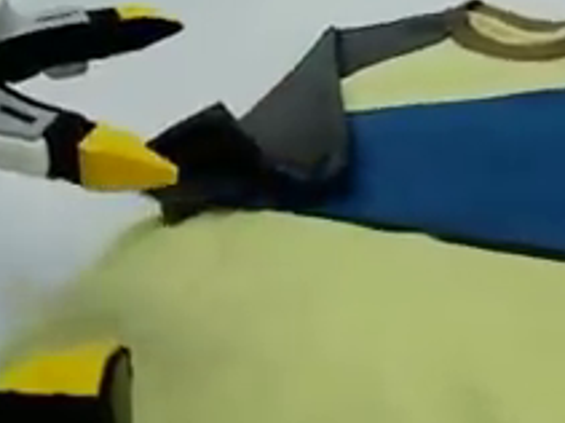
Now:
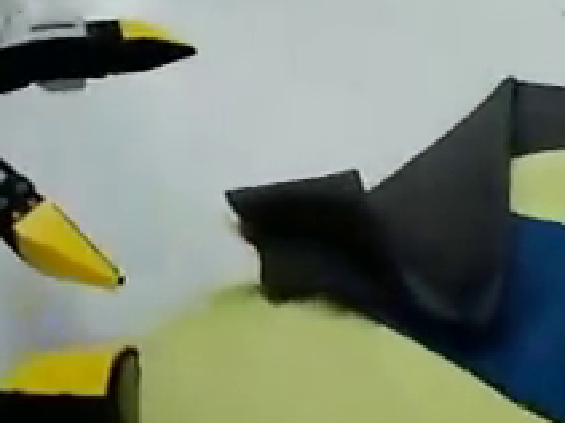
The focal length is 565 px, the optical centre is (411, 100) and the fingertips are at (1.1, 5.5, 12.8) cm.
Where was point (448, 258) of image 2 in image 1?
[301, 148]
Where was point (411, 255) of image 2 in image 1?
[272, 151]
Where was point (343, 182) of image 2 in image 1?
[215, 112]
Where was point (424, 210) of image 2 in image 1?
[278, 123]
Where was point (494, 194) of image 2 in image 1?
[330, 103]
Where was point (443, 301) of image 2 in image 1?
[301, 172]
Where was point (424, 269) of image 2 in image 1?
[283, 157]
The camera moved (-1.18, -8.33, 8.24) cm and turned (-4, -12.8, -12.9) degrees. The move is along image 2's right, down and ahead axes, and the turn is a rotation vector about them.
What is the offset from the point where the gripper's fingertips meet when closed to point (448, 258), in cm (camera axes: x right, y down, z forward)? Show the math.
Match in image 1: (301, 148)
Lens distortion: small
Corrected for the turn = (301, 148) rotated by (4, 12.8, 12.9) degrees = (424, 97)
Parallax in y = 97 - 258 = -161 px
Pixels from centre = 97 - 100 = -3 px
Depth = (focal length * move down - pixels from centre * move ahead) / parallax = (565 * (-8.33) - (-3) * 8.24) / (-161) = (-4706.45 - (-24.72)) / (-161) = -4681.73 / (-161) = 29.1 cm
Right of the camera ~ 1.9 cm
Down from the camera ~ 8.4 cm
From the fingertips = (right, down, depth) - fingertips = (1.9, 8.4, 29.1) - (1.1, 5.5, 12.8) = (0.8, 2.9, 16.3) cm
Would closing now pinch that exact spot? no
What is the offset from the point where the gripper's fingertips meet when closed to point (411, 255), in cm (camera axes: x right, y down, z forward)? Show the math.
Match in image 1: (272, 151)
Lens distortion: small
Corrected for the turn = (272, 151) rotated by (4, 12.8, 12.9) degrees = (397, 93)
Parallax in y = 93 - 255 = -162 px
Pixels from centre = 93 - 100 = -7 px
Depth = (focal length * move down - pixels from centre * move ahead) / parallax = (565 * (-8.33) - (-7) * 8.24) / (-162) = (-4706.45 - (-57.68)) / (-162) = -4648.77 / (-162) = 28.7 cm
Right of the camera ~ -0.1 cm
Down from the camera ~ 8.1 cm
From the fingertips = (right, down, depth) - fingertips = (-0.1, 8.1, 28.7) - (1.1, 5.5, 12.8) = (-1.2, 2.6, 15.9) cm
Would closing now pinch that exact spot? no
